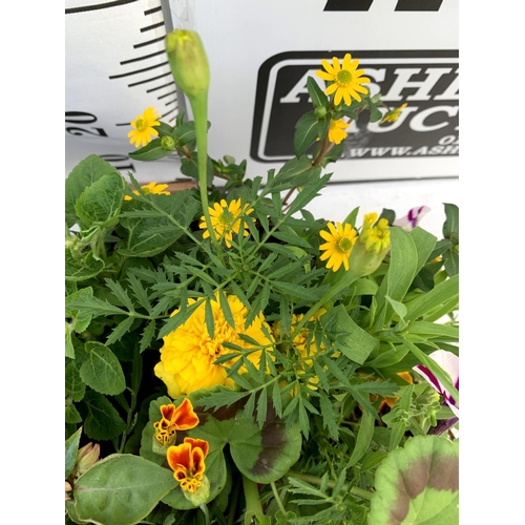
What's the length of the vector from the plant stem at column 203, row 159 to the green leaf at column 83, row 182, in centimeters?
16.9 centimeters.
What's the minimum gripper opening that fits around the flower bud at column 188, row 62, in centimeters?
1.5 centimeters.
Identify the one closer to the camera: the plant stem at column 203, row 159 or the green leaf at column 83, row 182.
The plant stem.
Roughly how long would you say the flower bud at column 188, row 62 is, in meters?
0.028 meters.
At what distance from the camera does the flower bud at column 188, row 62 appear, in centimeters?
29.5 centimeters.
